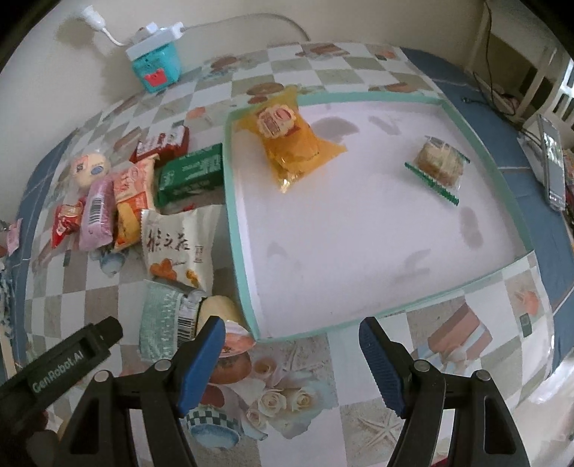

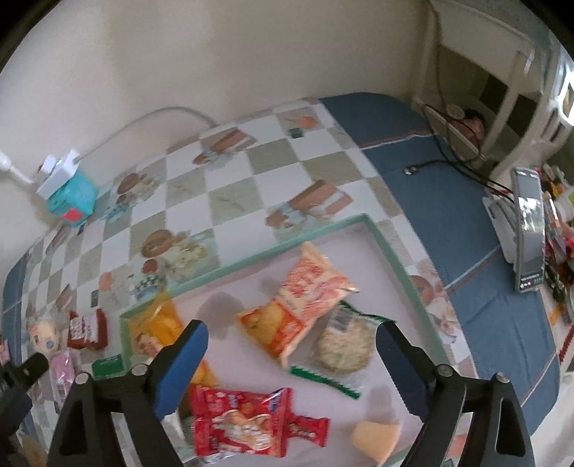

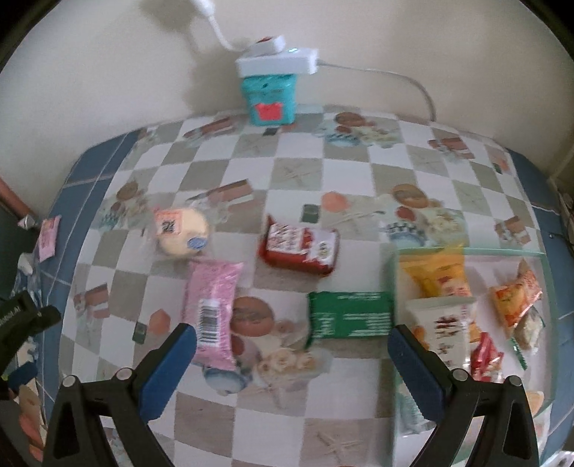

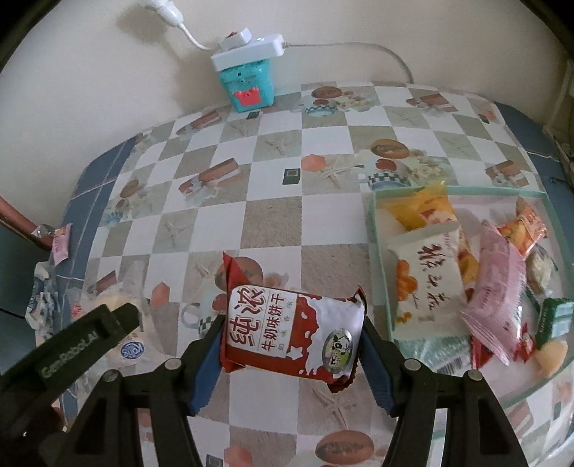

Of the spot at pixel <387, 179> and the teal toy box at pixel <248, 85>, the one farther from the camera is the teal toy box at pixel <248, 85>.
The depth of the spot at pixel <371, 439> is 0.131 meters.
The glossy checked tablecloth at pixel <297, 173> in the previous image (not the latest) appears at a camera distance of 0.296 meters.
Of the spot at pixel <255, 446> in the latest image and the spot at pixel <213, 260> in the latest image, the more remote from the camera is the spot at pixel <213, 260> in the latest image.
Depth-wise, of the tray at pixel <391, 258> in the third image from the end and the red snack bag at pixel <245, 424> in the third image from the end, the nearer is the red snack bag.
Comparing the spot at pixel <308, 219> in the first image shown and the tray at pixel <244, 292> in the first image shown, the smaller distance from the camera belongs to the tray at pixel <244, 292> in the first image shown.
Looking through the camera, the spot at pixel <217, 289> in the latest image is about 0.228 meters away.
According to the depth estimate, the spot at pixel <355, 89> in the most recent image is 0.344 meters from the camera.
